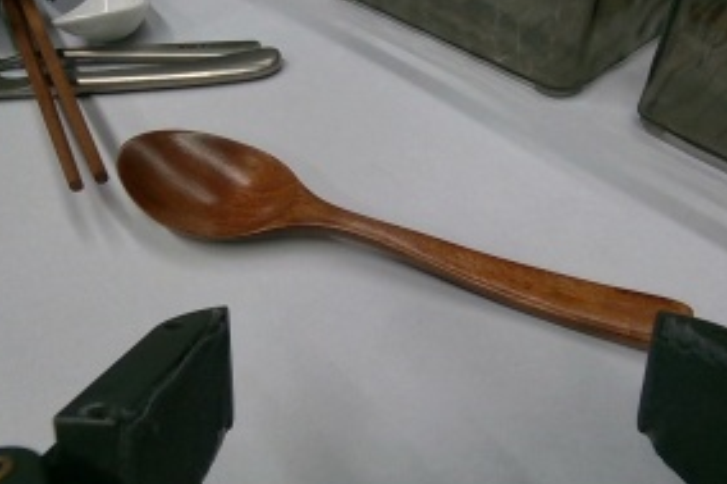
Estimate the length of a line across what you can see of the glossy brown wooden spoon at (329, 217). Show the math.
Actual size: about 17.8 cm
Opposite edges: (119, 165), (690, 307)
Size in the image = sqrt((690 - 119)^2 + (307 - 165)^2) = 588 px
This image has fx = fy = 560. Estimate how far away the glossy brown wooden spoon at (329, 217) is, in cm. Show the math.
Depth = focal length * actual size / size in the image = 560 * 17.8 / 588 = 17.0 cm
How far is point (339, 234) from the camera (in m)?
0.17
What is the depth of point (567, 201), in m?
0.18
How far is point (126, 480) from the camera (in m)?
0.06
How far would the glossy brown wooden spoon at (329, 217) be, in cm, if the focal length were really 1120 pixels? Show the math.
Depth = focal length * actual size / size in the image = 1120 * 17.8 / 588 = 33.9 cm
